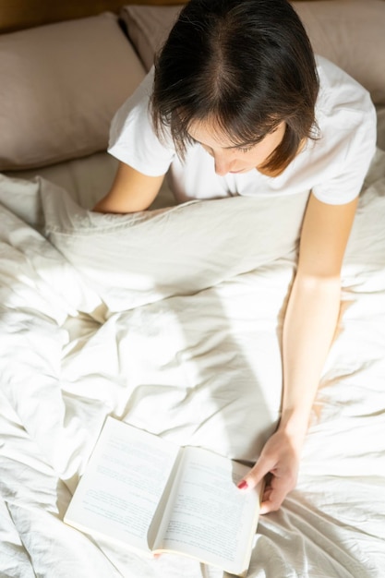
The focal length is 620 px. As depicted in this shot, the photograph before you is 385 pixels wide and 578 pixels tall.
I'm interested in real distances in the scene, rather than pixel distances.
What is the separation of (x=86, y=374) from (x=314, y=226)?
1.61 feet

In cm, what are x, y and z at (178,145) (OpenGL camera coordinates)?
(-2, 20, -89)

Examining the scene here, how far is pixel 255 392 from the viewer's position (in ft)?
3.61

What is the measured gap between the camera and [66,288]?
3.74ft

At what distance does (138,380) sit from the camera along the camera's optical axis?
43.2 inches

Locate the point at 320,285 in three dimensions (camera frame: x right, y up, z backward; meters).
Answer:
(0.24, 0.01, -1.15)

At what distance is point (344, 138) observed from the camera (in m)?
1.03

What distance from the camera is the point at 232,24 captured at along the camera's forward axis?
74 centimetres

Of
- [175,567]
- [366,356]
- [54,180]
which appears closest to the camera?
[175,567]

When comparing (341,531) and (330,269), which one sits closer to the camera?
(341,531)

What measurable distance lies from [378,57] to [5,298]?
44.3 inches

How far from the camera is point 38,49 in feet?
4.60

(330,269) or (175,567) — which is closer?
(175,567)

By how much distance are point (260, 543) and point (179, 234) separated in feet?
1.76

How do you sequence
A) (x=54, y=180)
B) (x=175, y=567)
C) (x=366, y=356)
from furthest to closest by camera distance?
(x=54, y=180) → (x=366, y=356) → (x=175, y=567)

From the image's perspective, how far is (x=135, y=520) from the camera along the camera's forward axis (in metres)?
0.96

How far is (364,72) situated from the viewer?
5.18 feet

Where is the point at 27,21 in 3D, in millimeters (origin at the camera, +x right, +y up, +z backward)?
(-414, 669, -1562)

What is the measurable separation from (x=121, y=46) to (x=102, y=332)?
74cm

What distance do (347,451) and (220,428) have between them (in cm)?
22

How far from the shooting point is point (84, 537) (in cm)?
92

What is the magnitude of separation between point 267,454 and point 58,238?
537 mm
